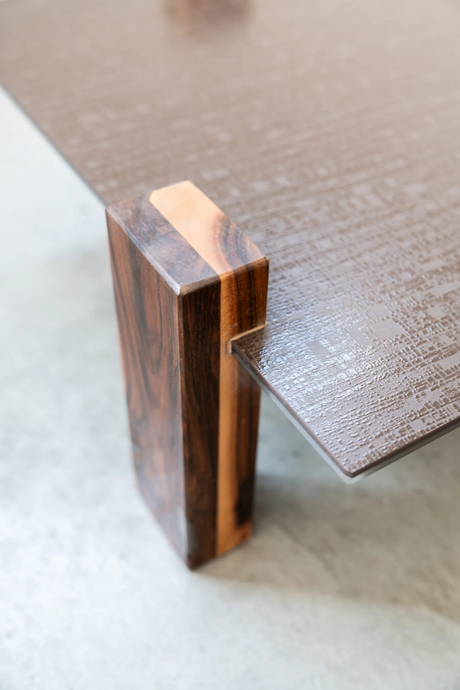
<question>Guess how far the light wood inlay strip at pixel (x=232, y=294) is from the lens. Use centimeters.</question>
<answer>The depth is 84.3cm.</answer>
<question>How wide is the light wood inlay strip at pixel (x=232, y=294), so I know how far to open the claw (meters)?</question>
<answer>I'd estimate 0.038m.</answer>
